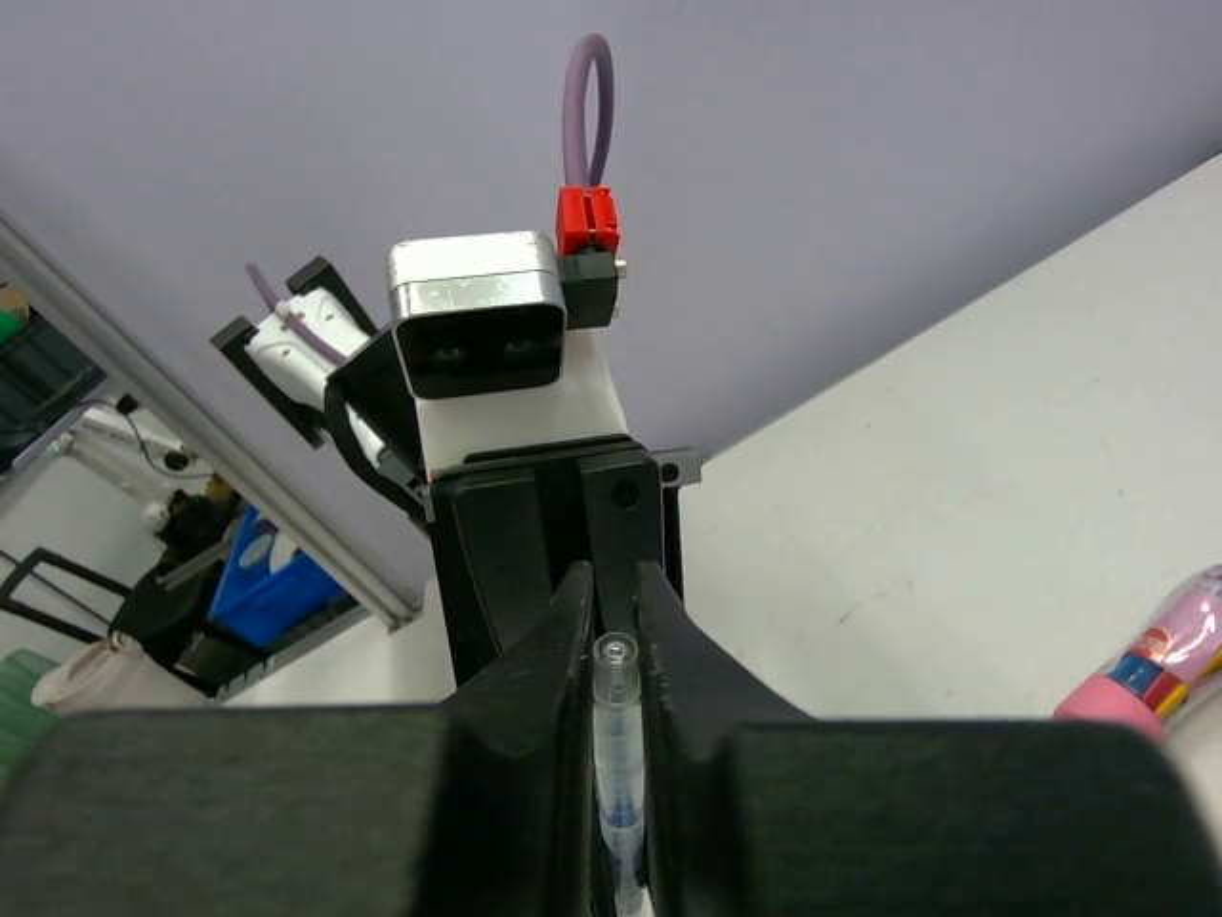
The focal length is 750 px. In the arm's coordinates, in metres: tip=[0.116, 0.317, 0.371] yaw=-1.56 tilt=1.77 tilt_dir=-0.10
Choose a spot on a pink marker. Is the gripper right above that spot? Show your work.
Pink marker: pixel (1156, 669)
Where the gripper would land: below the picture
Offset right in the picture ≈ 0.136 m
Offset up in the picture ≈ 0.141 m
Picture right, in the arm's axes = (cos(yaw), sin(yaw)) = (cos(-1.56), sin(-1.56)) = (0.011, -1.000)
Picture up, in the arm's axes = (-sin(yaw), cos(yaw)) = (1.000, 0.011)
Move = offset right × picture right + offset up × picture up = 0.136 × (0.011, -1.000) + 0.141 × (1.000, 0.011) = (0.142, -0.134) m
Target = tip + move = (0.116, 0.317) + (0.142, -0.134) = (0.258, 0.183) m
Distance to move = √(0.142² + (-0.134)²) = 0.195 m
Lined up (within 0.02 m)? 0.195 ≥ 0.02, so no
